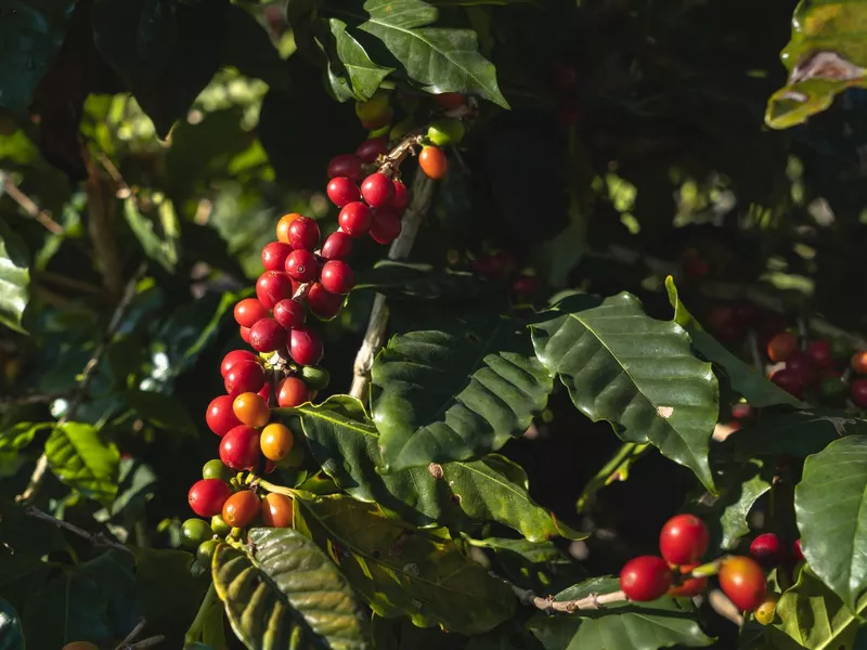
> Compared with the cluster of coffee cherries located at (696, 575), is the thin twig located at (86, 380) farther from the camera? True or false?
True
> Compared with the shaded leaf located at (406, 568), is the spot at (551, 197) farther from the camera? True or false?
True
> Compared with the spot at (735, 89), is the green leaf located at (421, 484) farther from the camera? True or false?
False
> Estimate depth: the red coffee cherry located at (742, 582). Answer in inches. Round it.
~14 inches
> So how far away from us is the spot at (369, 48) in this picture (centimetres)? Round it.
~41 centimetres
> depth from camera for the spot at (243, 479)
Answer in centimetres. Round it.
~42 centimetres
